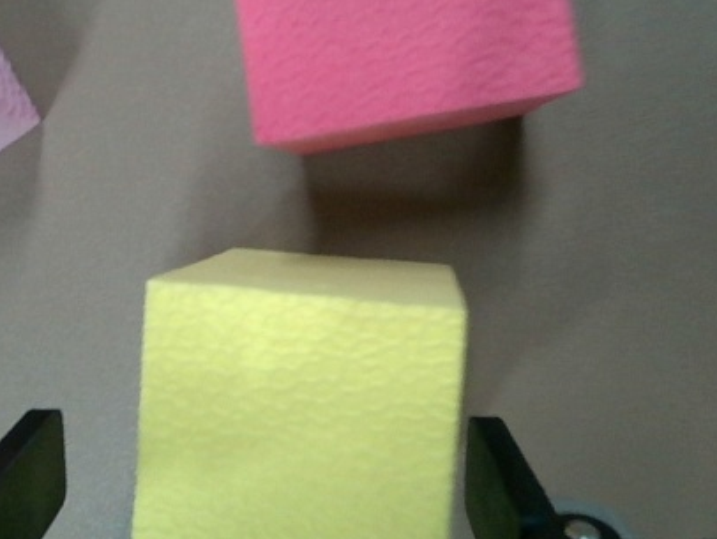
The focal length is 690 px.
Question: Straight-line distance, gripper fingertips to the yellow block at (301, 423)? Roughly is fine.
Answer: Approximately 5 centimeters.

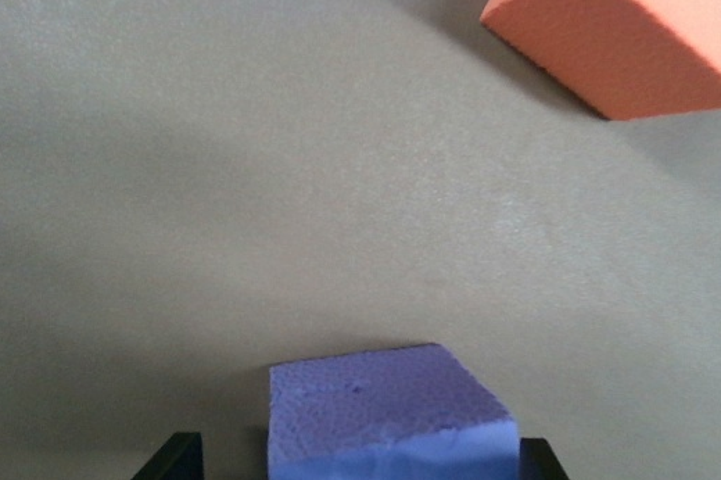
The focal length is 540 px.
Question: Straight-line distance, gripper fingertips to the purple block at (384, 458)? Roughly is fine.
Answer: Approximately 5 centimeters.

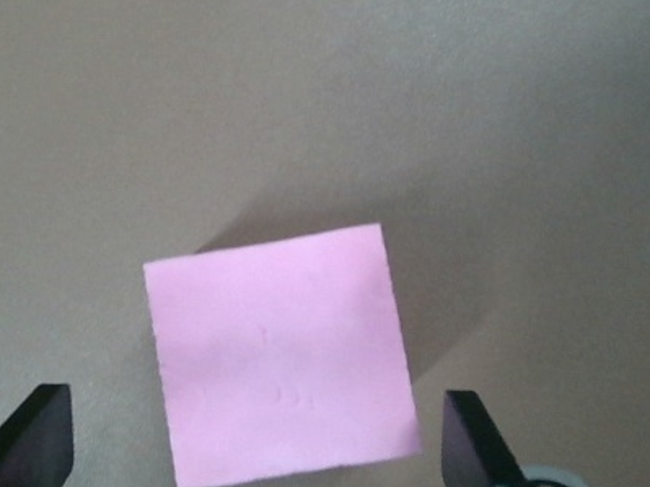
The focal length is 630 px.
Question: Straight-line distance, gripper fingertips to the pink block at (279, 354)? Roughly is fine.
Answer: Approximately 2 centimeters.

